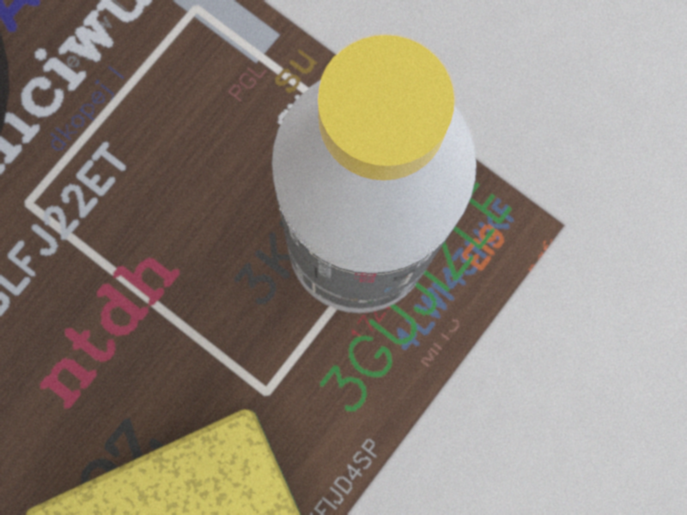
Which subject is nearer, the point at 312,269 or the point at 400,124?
the point at 400,124

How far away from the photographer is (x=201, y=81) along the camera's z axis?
38.8 cm

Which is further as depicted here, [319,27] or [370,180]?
[319,27]

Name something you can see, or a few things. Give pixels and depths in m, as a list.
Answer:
- bottle [372, 172]: 0.214 m

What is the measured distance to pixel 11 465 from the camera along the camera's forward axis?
0.36 meters

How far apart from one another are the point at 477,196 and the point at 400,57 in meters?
0.18

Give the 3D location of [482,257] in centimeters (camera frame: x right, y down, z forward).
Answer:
(5.5, 0.0, 37.8)

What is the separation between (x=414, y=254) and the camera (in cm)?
25.6

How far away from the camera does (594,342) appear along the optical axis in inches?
49.09

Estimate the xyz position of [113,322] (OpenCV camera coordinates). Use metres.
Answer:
(-0.089, 0.025, 0.371)

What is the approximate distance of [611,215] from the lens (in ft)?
4.19

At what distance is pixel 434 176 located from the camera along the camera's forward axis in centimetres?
23.4

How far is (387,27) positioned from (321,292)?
102.6cm

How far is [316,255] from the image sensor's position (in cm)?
27.3

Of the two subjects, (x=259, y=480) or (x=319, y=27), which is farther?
(x=319, y=27)

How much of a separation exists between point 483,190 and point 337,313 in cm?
7.6

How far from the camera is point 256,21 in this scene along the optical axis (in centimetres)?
39.3

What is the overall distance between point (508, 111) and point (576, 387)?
0.38m
